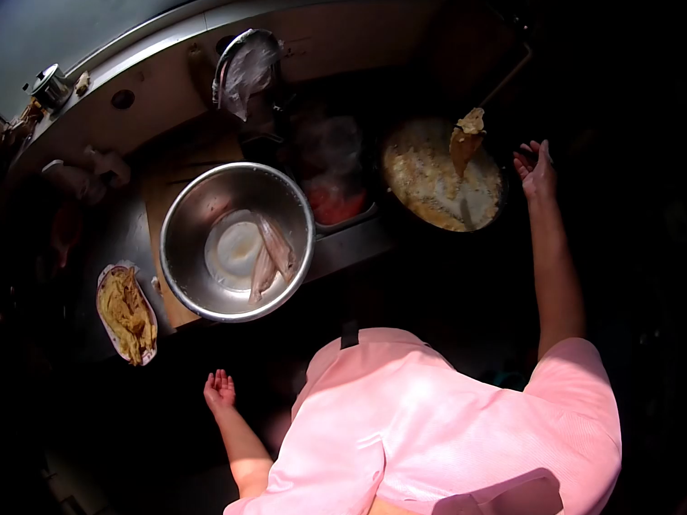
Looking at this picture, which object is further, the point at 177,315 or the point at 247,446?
the point at 177,315

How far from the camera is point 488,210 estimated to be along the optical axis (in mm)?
671

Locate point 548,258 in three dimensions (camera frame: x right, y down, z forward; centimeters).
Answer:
(32.0, 0.2, 35.2)

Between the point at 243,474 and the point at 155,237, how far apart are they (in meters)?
0.63

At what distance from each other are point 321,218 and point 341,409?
0.59 metres

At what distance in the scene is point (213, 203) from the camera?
0.65 m

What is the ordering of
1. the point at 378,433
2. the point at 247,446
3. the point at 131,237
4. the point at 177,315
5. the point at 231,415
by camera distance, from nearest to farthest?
1. the point at 378,433
2. the point at 247,446
3. the point at 231,415
4. the point at 177,315
5. the point at 131,237

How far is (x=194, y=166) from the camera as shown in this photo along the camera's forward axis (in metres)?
0.69

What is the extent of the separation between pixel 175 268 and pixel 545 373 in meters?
0.70

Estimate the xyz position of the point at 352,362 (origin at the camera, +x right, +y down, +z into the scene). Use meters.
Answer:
(0.014, 0.156, 0.397)

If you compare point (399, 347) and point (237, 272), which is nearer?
point (399, 347)

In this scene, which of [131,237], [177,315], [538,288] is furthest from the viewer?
[131,237]

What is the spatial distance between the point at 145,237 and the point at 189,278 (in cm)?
24.3

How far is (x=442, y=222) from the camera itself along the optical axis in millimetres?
643

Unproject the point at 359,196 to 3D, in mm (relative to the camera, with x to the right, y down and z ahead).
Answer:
(47, -177, 798)

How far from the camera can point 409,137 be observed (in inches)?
27.05

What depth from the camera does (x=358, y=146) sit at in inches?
29.35

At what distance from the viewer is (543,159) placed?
1.267ft

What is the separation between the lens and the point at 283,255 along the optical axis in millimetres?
643

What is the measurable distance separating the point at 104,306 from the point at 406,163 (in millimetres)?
890

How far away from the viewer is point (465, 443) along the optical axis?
18.3cm

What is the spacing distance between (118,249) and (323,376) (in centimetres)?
86.6

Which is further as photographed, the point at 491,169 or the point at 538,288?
the point at 491,169
